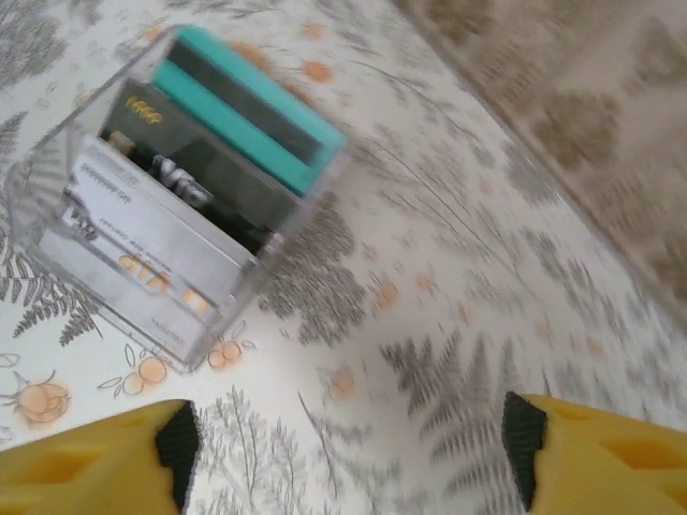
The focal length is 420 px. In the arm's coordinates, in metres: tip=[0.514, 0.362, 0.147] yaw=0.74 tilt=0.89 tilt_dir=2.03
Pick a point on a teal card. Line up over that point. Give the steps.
Teal card: pixel (247, 107)
Going straight down, the gripper lands at: (266, 429)
Gap right in the picture ≈ -0.027 m
Gap up in the picture ≈ 0.133 m
Picture right, in the arm's axes = (cos(yaw), sin(yaw)) = (cos(0.74), sin(0.74)) = (0.738, 0.674)
Picture up, in the arm's axes = (-sin(yaw), cos(yaw)) = (-0.674, 0.738)
Move = gap right × picture right + gap up × picture up = -0.027 × (0.738, 0.674) + 0.133 × (-0.674, 0.738) = (-0.110, 0.080) m
Target = tip + move = (0.514, 0.362) + (-0.110, 0.080) = (0.404, 0.442) m
Distance to move = √((-0.110)² + 0.080²) = 0.136 m
Lined up to begin with (within 0.02 m)? 0.136 ≥ 0.02, so no
